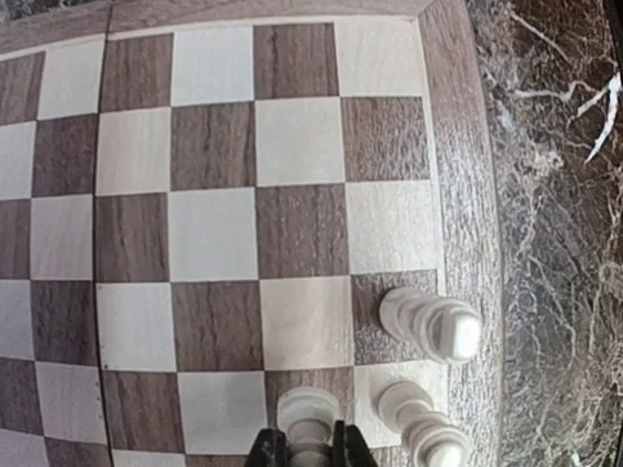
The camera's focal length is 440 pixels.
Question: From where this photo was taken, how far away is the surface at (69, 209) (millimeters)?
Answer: ~143 millimeters

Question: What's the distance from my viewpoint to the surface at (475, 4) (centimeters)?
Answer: ~18.0 centimeters

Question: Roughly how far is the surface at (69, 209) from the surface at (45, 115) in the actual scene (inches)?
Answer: ~1.6 inches

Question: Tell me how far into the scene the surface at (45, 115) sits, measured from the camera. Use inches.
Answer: ~5.7 inches

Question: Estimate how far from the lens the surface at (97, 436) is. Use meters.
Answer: ~0.138 meters

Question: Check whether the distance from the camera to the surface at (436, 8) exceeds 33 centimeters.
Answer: no

